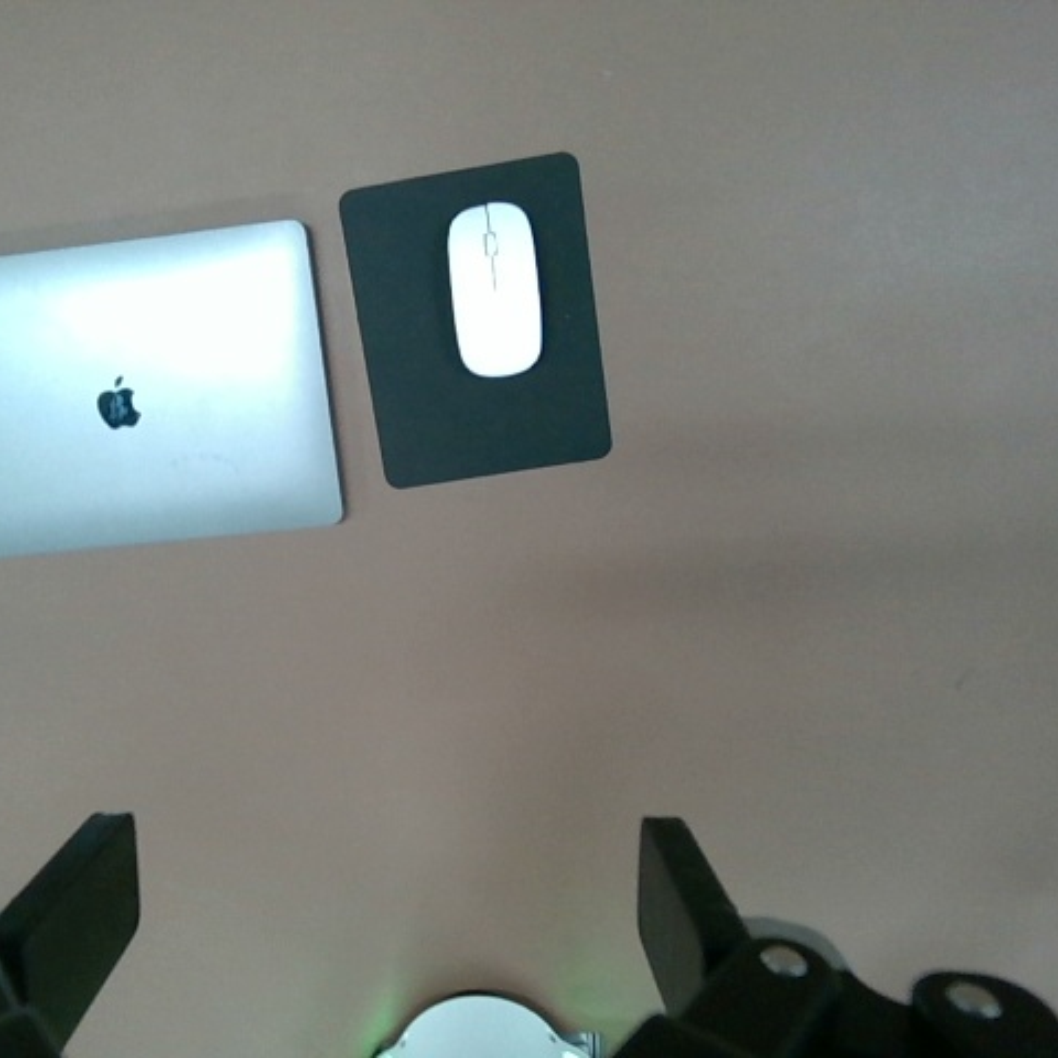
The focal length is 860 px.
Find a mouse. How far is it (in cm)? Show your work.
Pixel: (490, 236)
Endpoints: (485, 204), (504, 375)
Apparent size = √((504 − 485)² + (375 − 204)²) = 172 px
Actual size ≈ 11.3 cm
Distance = focal length × actual size / apparent size = 860 × 11.3 / 172 = 56.5 cm
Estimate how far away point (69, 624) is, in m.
0.66
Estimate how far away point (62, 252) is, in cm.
59.1
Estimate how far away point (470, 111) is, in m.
0.57
